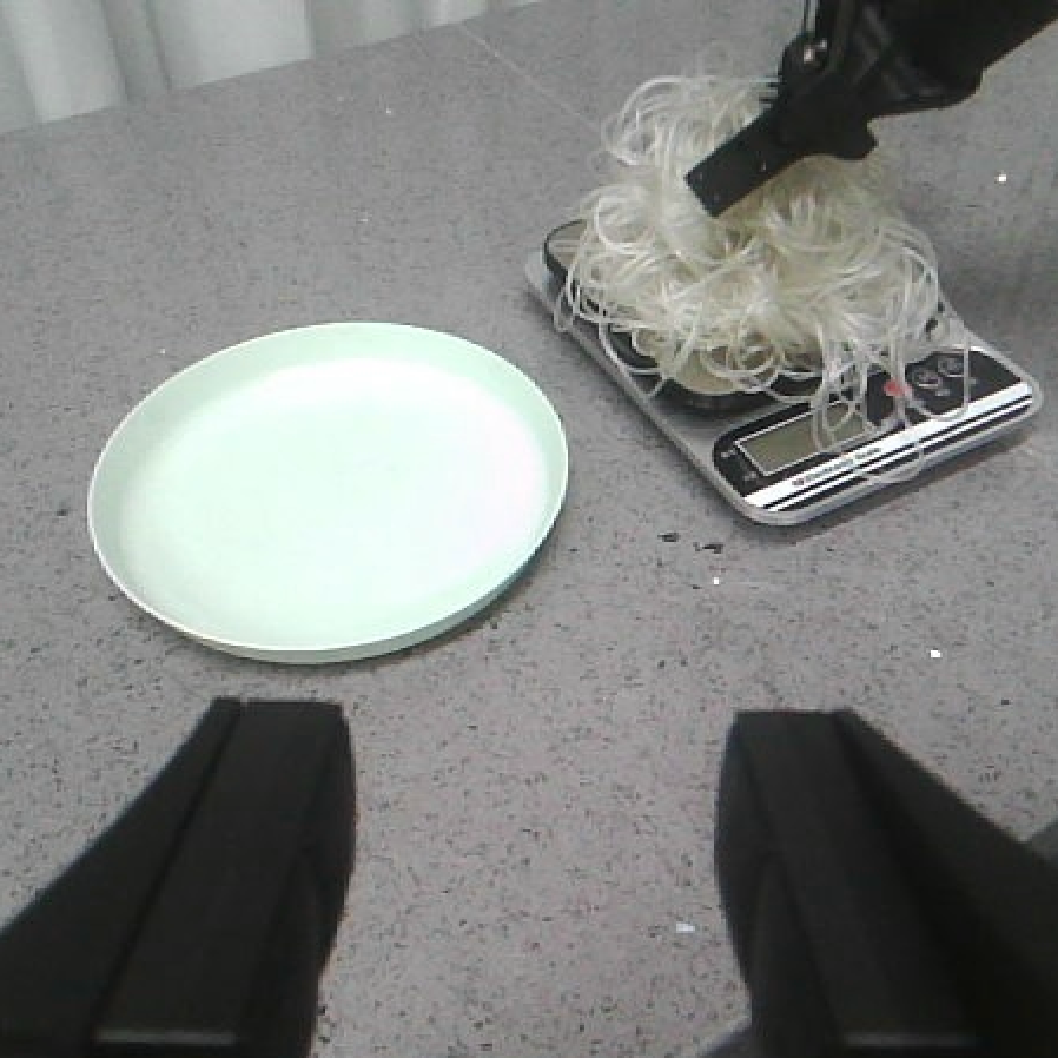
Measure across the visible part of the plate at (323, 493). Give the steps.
Actual span ≈ 17.8 cm
Edges: (92, 540), (563, 446)
Span in pixels = √((563 − 92)² + (540 − 446)²) = 480 px
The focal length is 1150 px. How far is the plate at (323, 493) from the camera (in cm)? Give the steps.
Depth = focal length × actual span ÷ span in pixels = 1150 × 17.8 ÷ 480 = 42.6 cm
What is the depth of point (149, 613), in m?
0.394
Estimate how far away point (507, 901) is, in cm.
34.4
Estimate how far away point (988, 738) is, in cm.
38.1
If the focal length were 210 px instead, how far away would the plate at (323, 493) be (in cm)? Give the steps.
Depth = focal length × actual span ÷ span in pixels = 210 × 17.8 ÷ 480 = 7.8 cm
